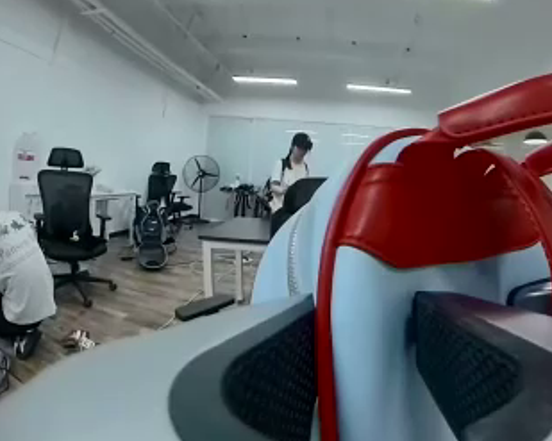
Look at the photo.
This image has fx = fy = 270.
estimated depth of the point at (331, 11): 335.1 centimeters
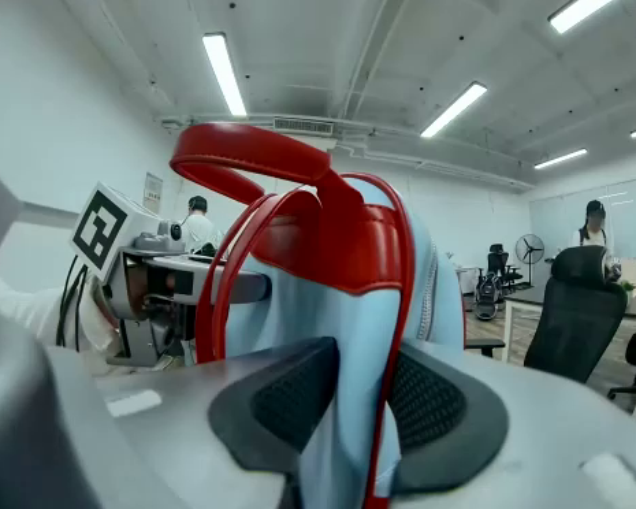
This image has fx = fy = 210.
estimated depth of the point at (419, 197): 380.3 centimeters
